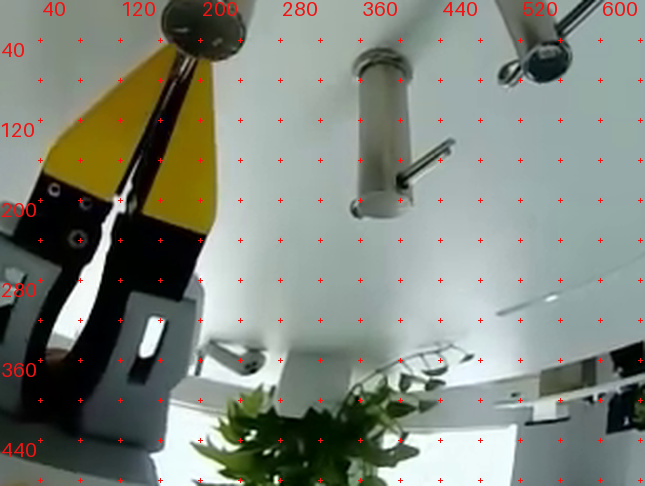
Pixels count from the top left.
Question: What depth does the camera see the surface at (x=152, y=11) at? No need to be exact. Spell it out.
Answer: Fifteen centimetres

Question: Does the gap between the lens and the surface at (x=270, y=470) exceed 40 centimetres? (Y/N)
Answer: Y

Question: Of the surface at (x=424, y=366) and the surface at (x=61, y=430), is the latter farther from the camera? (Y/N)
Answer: N

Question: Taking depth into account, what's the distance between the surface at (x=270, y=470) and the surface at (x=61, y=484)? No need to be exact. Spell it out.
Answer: Seventy centimetres

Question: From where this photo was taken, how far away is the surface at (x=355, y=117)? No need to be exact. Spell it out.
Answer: Twenty centimetres

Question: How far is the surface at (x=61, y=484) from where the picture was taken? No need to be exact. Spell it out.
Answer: Nine centimetres

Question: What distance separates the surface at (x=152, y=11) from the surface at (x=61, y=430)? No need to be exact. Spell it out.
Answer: Sixteen centimetres

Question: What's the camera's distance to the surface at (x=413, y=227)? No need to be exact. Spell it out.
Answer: Thirty centimetres

